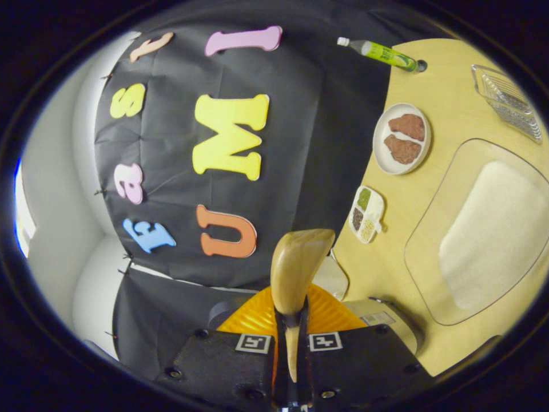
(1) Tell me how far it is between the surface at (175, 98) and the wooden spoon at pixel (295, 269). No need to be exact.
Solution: Approx. 33 inches.
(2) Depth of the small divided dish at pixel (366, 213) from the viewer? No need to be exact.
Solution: Approx. 20 inches.
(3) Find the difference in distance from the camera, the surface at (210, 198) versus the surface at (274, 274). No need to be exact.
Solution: Approx. 27 inches.
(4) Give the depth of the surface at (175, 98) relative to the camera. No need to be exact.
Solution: Approx. 21 inches.
